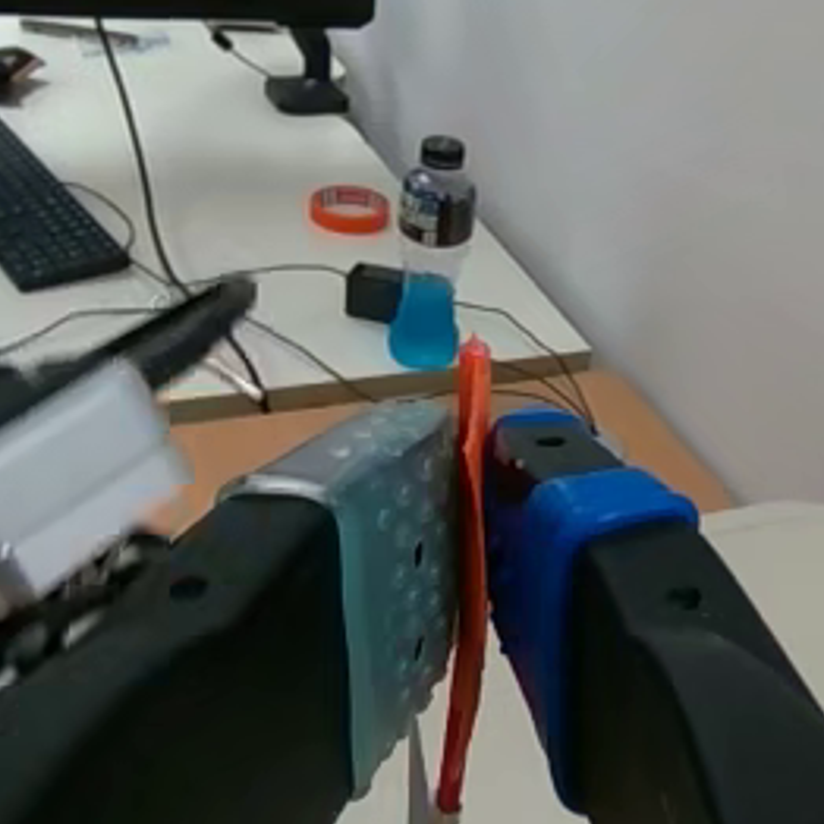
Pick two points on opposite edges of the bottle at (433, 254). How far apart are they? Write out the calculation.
Physical size ≈ 22.5 cm
Edges: (425, 369), (443, 137)
Size in the image = sqrt((443 - 425)^2 + (369 - 137)^2) = 233 px
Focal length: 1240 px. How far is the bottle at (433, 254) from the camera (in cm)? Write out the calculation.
Depth = focal length * physical size / size in the image = 1240 * 22.5 / 233 = 119.7 cm
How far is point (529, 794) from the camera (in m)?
0.55
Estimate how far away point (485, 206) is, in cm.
148.5
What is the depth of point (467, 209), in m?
1.11
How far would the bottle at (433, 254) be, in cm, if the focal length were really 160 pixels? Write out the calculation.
Depth = focal length * physical size / size in the image = 160 * 22.5 / 233 = 15.5 cm
